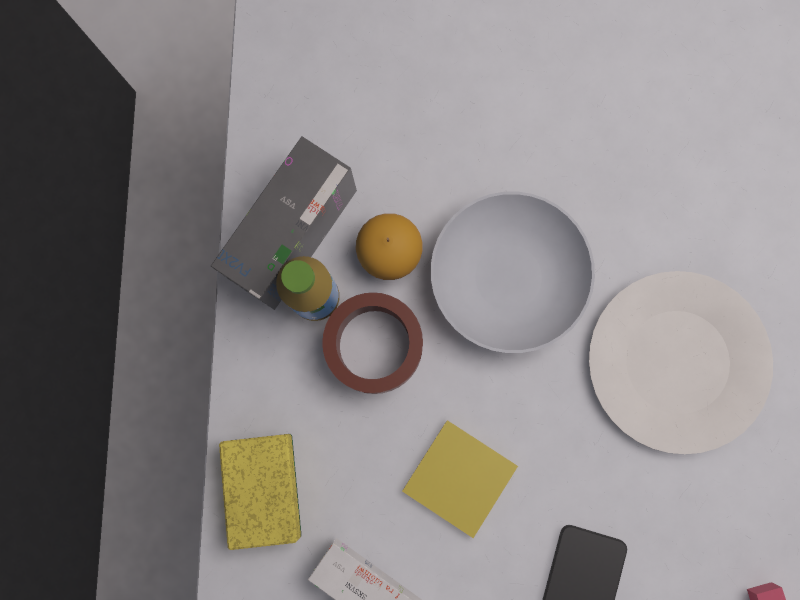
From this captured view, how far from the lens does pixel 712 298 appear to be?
3.105 ft

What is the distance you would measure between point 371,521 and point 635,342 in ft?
1.121

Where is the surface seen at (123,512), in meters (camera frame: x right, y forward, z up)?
(-0.512, 1.630, -0.393)

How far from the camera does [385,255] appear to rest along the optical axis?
90.6 cm

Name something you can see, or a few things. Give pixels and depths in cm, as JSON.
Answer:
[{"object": "plate", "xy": [681, 362], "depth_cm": 94.6}, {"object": "bowl", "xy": [512, 272], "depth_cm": 96.1}]

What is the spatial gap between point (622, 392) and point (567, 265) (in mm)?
147

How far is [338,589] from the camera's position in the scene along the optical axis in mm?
888

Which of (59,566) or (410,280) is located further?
(59,566)

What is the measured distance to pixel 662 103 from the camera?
3.238 ft

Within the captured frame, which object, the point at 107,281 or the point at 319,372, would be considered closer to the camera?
the point at 319,372

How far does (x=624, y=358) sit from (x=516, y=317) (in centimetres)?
12.3

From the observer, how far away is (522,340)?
3.050ft

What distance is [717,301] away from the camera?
0.946 metres

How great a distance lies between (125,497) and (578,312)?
3.473 ft

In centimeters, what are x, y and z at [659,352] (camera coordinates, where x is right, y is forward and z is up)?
(27.9, 94.7, -5.6)

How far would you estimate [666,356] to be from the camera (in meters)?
0.947

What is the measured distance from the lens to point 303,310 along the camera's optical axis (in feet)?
2.836

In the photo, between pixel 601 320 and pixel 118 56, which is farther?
pixel 118 56
